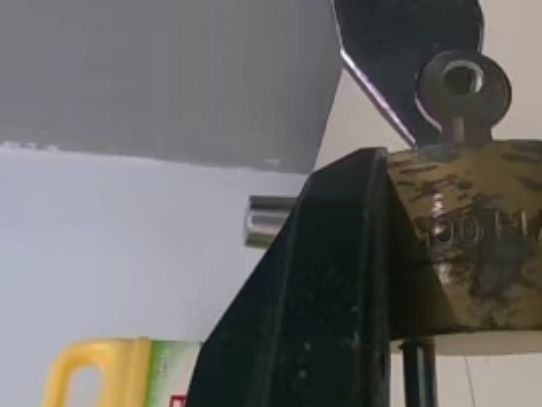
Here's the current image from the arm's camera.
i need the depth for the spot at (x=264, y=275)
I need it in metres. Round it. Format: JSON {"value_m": 0.07}
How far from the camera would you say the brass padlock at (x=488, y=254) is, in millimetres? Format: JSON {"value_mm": 86}
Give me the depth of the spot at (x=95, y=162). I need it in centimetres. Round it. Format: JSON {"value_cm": 83}
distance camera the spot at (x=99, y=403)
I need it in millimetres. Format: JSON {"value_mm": 579}
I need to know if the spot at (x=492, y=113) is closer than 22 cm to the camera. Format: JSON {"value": true}
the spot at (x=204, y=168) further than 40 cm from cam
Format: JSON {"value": true}
